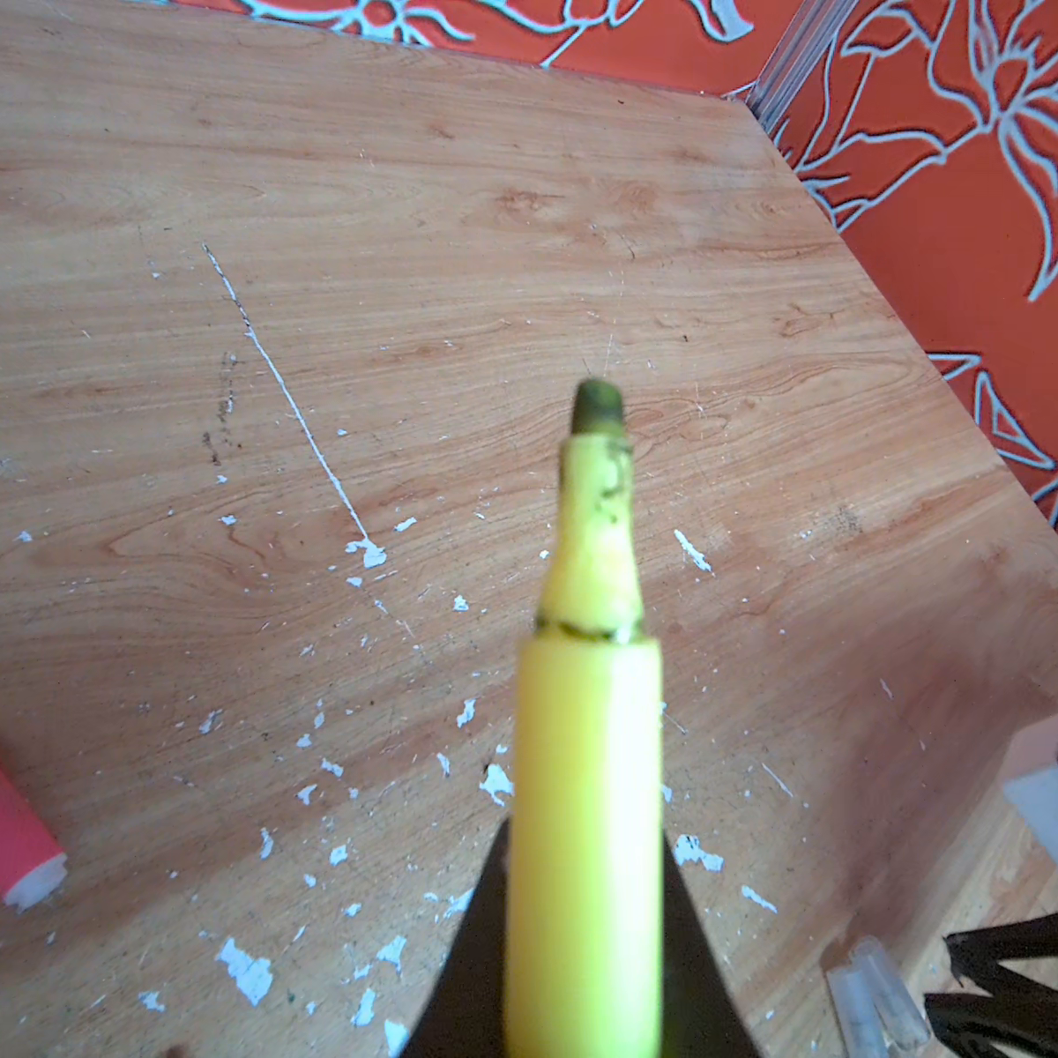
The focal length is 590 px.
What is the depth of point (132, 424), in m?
0.247
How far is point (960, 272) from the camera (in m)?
0.597
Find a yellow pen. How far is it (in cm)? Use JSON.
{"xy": [584, 883], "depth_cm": 5.4}
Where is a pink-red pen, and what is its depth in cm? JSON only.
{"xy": [8, 843], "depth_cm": 16.9}
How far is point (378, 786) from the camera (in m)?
0.223
